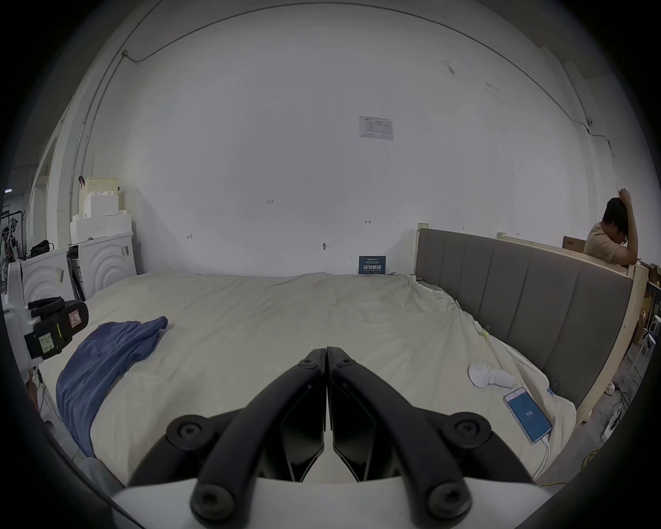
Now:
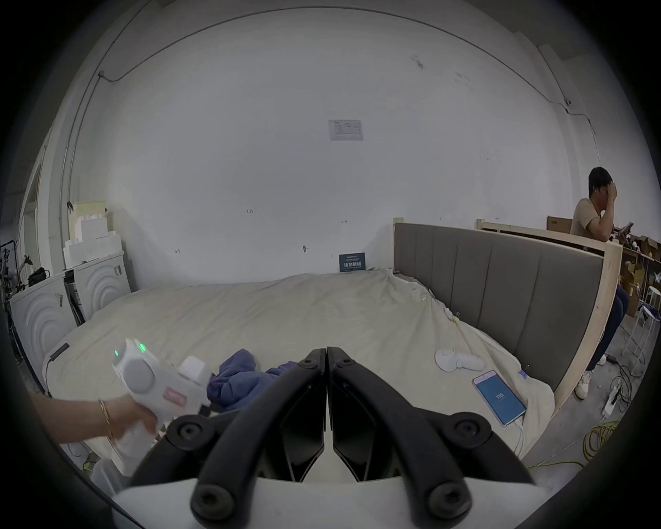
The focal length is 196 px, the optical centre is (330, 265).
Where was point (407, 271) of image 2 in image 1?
[430, 279]
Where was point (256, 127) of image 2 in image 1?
[284, 116]
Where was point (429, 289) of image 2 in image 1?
[455, 299]
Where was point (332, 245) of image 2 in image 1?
[353, 245]
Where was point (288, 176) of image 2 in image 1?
[314, 170]
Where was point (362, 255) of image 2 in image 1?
[382, 259]
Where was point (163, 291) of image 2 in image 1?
[170, 277]
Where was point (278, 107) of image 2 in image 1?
[308, 98]
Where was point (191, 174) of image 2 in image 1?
[212, 159]
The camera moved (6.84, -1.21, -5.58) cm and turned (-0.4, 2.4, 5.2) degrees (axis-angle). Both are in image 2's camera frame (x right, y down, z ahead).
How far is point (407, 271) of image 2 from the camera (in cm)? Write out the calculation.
In image 1: (430, 279)
Lens distortion: too large to triangulate
Depth by eye ≈ 101.2 cm
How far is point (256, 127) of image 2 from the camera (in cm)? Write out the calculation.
In image 1: (284, 116)
Lens distortion: too large to triangulate
Depth by eye ≈ 104.2 cm
